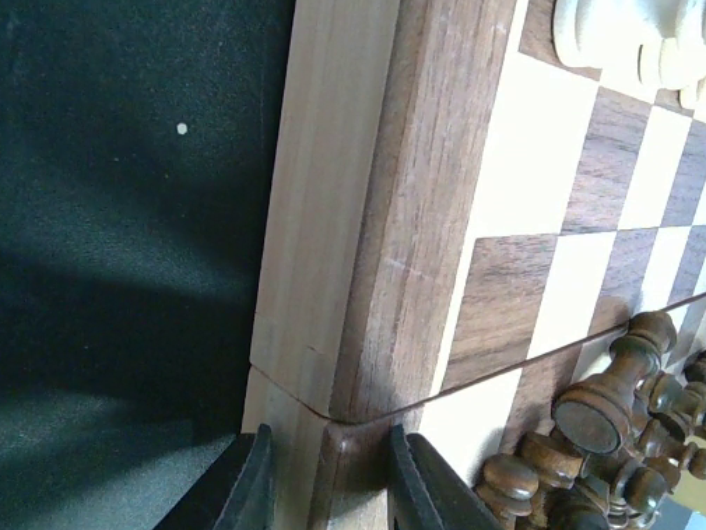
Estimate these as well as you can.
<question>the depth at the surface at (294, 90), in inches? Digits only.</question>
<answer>3.3</answer>
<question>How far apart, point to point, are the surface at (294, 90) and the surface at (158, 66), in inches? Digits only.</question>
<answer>0.8</answer>
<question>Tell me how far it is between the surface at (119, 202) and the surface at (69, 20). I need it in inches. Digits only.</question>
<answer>0.9</answer>
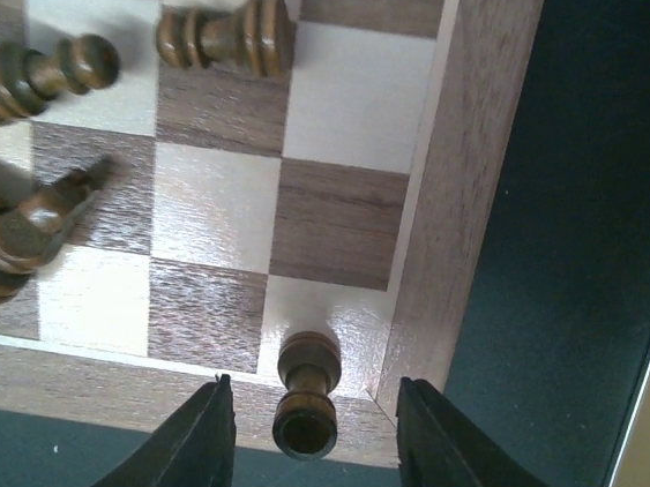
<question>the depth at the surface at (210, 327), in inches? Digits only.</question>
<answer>4.7</answer>
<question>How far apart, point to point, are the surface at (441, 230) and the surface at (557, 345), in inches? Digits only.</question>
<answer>2.7</answer>
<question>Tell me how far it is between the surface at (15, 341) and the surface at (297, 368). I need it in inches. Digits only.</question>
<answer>3.2</answer>
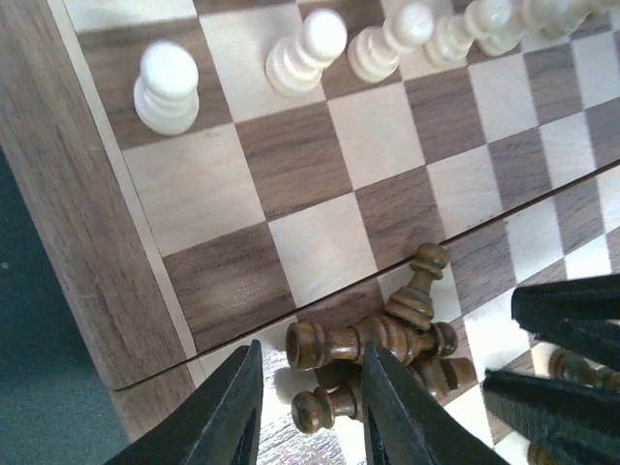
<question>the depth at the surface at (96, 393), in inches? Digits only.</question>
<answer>4.7</answer>
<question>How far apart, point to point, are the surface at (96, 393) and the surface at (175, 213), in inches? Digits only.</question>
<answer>2.6</answer>
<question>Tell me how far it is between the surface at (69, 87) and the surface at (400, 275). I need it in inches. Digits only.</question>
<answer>4.3</answer>
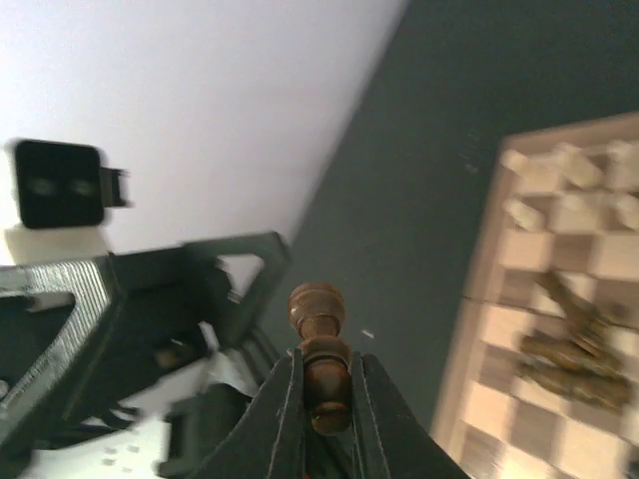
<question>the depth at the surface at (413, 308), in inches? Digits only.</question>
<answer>15.1</answer>
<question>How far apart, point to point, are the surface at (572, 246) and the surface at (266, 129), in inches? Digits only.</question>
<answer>19.4</answer>
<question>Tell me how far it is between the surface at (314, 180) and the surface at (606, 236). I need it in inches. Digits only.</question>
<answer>19.9</answer>
